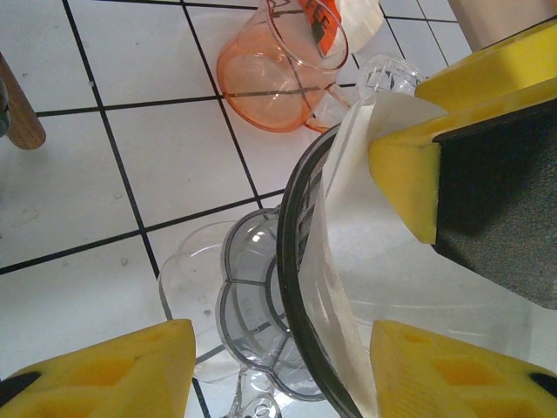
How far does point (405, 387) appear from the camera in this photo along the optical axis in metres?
0.070

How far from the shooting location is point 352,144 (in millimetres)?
117

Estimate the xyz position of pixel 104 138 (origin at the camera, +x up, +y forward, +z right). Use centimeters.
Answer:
(5.5, 25.6, -12.9)

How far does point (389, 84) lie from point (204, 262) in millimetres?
240

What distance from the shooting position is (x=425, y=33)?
0.520 meters

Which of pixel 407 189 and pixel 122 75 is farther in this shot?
pixel 122 75

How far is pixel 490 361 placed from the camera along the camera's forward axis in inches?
2.69

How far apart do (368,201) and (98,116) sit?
0.224 meters

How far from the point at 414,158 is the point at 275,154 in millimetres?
236

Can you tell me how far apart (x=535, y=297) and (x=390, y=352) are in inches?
1.76

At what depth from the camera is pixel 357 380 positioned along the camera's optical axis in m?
0.087

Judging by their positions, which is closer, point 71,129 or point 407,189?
point 407,189

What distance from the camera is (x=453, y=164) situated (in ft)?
0.287

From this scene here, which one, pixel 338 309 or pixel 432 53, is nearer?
pixel 338 309

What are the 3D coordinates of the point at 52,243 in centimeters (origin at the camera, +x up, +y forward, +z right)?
(-2.1, 22.2, -14.6)

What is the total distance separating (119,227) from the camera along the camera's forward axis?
0.800 ft

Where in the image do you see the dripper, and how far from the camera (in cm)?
(313, 307), 9.4 cm

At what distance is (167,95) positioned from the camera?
290 millimetres
